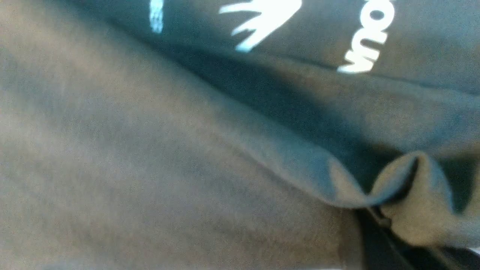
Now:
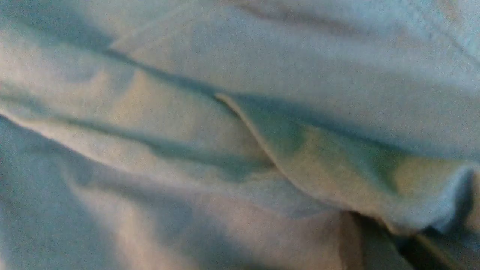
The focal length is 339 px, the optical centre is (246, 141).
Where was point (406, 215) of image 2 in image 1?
moved
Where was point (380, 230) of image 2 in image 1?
on the gripper
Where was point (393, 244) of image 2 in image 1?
on the gripper
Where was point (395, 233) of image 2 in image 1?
on the gripper
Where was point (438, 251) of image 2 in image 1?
on the gripper
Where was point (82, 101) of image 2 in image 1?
out of view
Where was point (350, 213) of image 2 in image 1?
on the gripper
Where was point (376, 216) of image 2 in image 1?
on the gripper
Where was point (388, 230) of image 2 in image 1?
on the gripper
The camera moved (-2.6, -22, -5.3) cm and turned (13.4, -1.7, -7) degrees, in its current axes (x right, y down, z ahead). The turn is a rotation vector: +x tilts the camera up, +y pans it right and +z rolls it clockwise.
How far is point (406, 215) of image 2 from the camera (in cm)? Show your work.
Match in image 1: it moved, so can't triangulate
Depth by eye: about 9.8 cm
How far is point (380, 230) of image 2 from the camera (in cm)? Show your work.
Match in image 1: it moves with the camera, so can't triangulate
Depth by eye: about 9.5 cm
